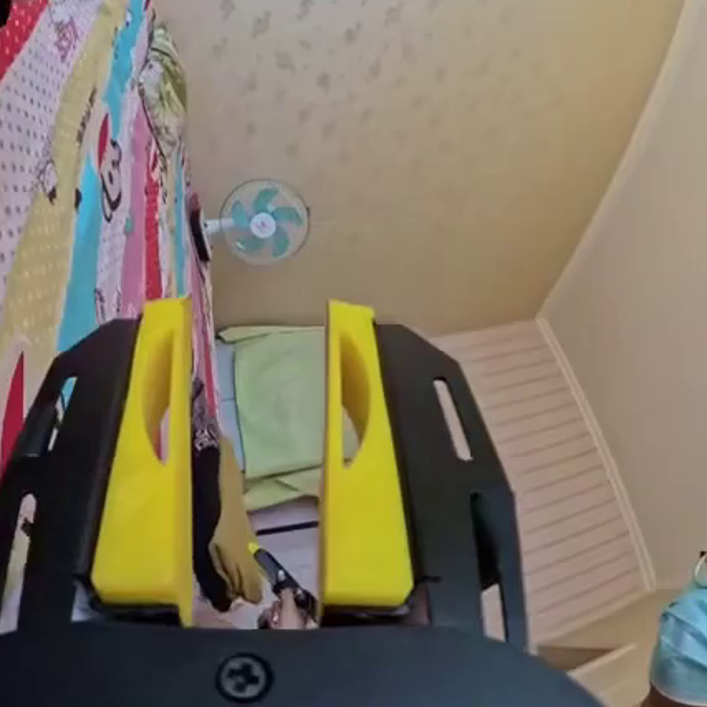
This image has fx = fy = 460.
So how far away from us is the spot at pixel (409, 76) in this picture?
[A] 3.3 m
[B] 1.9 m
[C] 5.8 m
B

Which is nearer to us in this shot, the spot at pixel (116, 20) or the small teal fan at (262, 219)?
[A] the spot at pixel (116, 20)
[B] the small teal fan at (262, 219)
A

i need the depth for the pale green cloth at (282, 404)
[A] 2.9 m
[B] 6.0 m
A

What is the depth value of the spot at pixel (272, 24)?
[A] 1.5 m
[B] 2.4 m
A

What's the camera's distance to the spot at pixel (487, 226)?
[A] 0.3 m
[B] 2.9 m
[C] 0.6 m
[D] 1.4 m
B

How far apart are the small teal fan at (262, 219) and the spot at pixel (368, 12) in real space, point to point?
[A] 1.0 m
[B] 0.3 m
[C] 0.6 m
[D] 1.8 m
A

